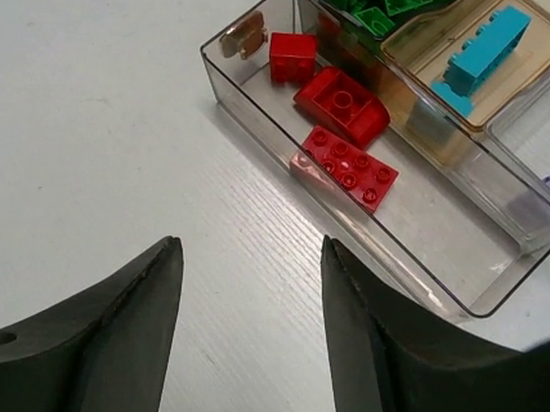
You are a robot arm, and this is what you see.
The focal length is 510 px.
Input: If the red two-by-four lego brick seen at (358, 173) slides right in the image, does the sideways gap between it and the cyan lego seen at (499, 37) get smaller?
Output: yes
Input: Which way, right or left, should the cyan lego seen at (499, 37) be pushed, as seen from the camera, to bring it to the middle of the picture?
Output: left
Input: To drag a selection box from the center of the red two-by-four lego brick seen at (358, 173) to the center of the cyan lego seen at (499, 37) in top-origin pixel coordinates, would the y displacement be negative or positive?
Output: negative
